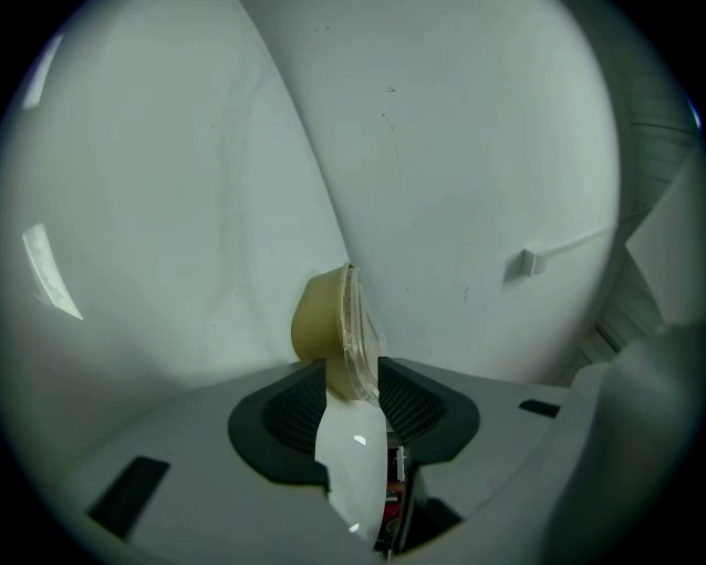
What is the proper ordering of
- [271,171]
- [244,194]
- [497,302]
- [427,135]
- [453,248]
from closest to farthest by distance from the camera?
[244,194] → [271,171] → [427,135] → [453,248] → [497,302]

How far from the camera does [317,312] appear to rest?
0.403 feet

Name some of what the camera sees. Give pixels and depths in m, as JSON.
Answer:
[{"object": "container", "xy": [331, 327], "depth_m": 0.114}]

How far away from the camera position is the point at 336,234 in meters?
0.342

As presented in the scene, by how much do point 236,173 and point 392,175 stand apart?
0.324m

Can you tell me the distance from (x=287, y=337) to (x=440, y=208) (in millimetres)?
411

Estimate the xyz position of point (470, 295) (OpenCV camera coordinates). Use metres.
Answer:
(0.370, 0.041, 0.461)

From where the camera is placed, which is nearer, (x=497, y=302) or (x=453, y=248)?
(x=453, y=248)

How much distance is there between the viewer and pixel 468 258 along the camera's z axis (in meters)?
0.406

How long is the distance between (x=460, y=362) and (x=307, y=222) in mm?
804

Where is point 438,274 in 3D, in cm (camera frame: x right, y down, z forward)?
(23.8, -2.3, 43.3)

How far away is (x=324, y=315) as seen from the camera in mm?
119

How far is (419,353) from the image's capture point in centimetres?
58.9

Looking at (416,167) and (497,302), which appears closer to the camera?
(416,167)

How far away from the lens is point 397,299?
0.476m

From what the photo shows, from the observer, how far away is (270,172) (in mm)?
144

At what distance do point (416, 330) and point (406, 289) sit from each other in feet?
0.562

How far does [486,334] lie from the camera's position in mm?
540
